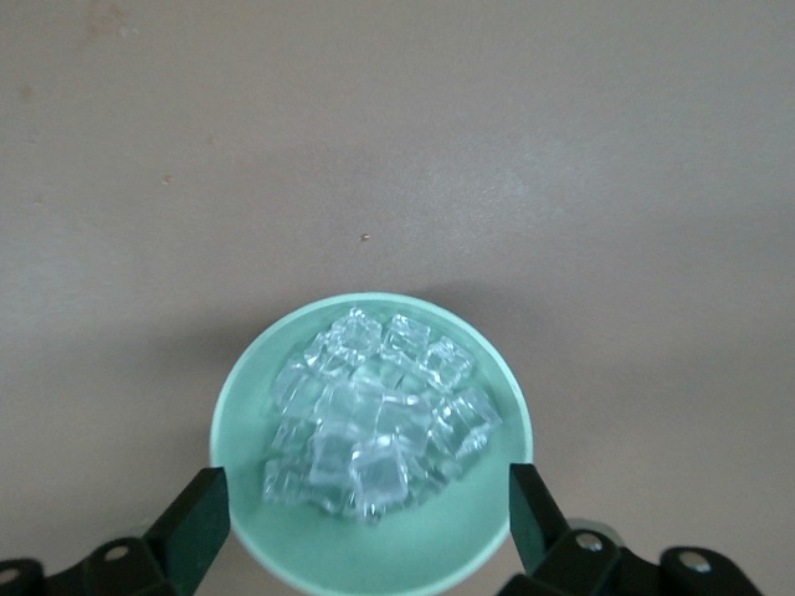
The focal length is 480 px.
In the frame, are the gripper jaws left or right of the ice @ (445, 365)?
=> left
Quick one: is the bowl @ (424, 549) right or left of the gripper in the frame?
=> right
Picture-wise, does getting the bowl @ (424, 549) to the ice require moving it down or up?
=> up
